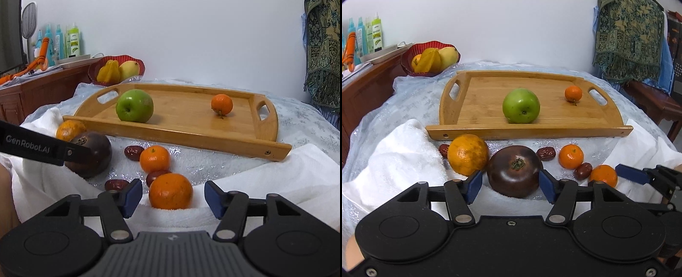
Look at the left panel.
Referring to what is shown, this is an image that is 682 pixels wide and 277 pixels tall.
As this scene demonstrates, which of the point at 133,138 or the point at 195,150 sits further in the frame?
the point at 133,138

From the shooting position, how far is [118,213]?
73 mm

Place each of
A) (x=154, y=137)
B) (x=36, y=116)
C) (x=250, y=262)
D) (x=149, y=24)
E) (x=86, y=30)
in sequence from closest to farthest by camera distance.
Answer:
(x=250, y=262) < (x=154, y=137) < (x=36, y=116) < (x=149, y=24) < (x=86, y=30)

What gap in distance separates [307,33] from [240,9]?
31.1 centimetres

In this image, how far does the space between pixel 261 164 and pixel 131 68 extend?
0.522 metres

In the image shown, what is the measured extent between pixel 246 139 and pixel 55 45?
2.906ft

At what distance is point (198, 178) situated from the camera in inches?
7.96

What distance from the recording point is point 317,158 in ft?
0.683

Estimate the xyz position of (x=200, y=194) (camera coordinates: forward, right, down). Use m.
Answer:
(0.171, 0.030, 0.055)

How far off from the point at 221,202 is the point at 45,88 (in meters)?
0.612

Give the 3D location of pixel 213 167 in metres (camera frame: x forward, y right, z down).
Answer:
(0.215, 0.053, 0.035)

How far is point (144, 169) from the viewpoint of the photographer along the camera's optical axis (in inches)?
8.32

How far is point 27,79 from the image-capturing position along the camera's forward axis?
42.8cm

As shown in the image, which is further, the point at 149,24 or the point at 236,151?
the point at 149,24

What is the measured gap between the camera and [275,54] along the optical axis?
62.9cm

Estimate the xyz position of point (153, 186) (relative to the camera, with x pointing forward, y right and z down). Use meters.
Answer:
(0.141, -0.013, 0.039)

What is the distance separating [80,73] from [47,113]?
0.397 metres

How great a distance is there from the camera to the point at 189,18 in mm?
669

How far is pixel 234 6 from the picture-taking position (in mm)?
587

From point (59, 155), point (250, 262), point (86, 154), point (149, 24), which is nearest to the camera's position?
point (250, 262)

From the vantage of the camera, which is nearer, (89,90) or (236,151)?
(236,151)

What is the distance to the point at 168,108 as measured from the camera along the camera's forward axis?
14.32 inches

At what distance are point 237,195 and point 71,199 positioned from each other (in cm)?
8.9
